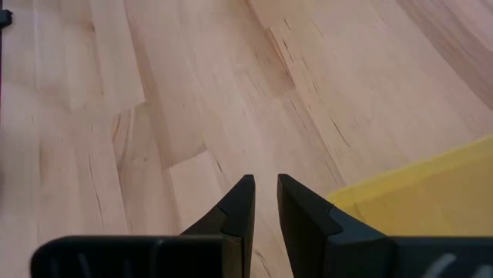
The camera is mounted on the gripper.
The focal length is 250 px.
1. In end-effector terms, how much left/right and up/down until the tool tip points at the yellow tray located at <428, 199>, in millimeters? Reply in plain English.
114 mm to the right and 40 mm down to line up with the yellow tray located at <428, 199>.
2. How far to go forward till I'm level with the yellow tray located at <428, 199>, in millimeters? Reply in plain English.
Something like 47 mm.
